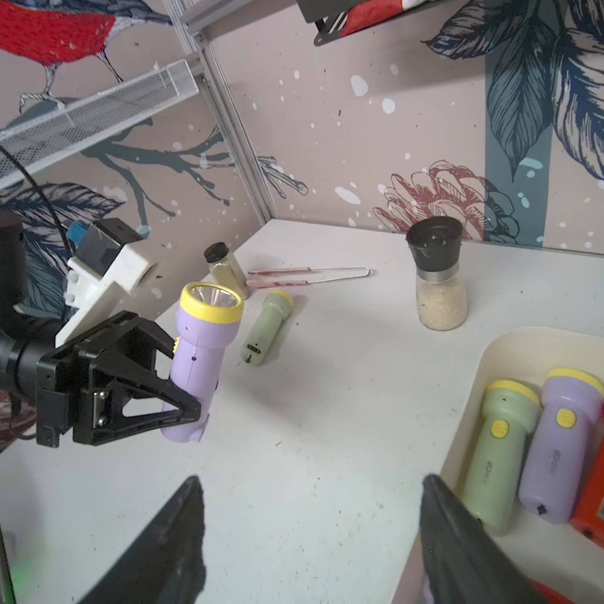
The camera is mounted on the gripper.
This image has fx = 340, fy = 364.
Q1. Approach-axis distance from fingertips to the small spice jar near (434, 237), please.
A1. 32.3 cm

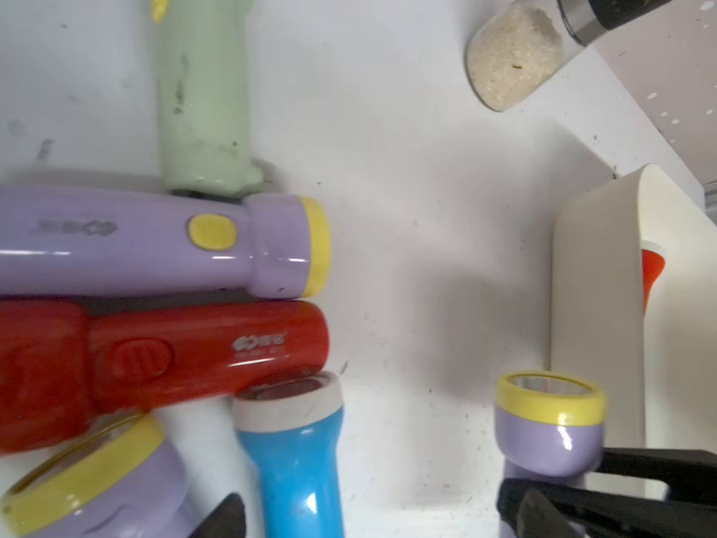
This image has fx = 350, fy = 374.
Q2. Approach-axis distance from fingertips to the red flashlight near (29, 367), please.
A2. 2.0 cm

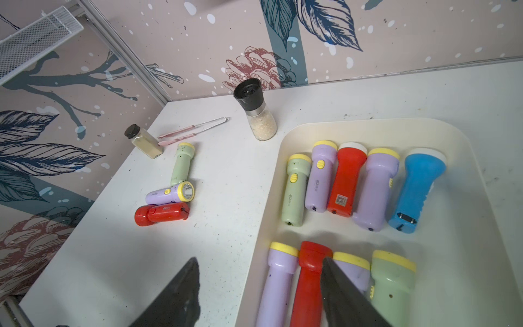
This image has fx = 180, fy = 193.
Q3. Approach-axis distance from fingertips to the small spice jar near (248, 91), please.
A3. 34.9 cm

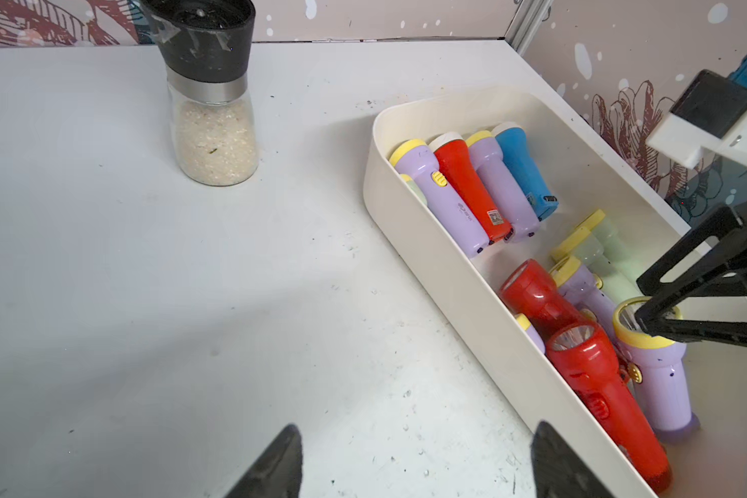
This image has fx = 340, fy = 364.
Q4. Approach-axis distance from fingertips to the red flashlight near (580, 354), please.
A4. 12.3 cm

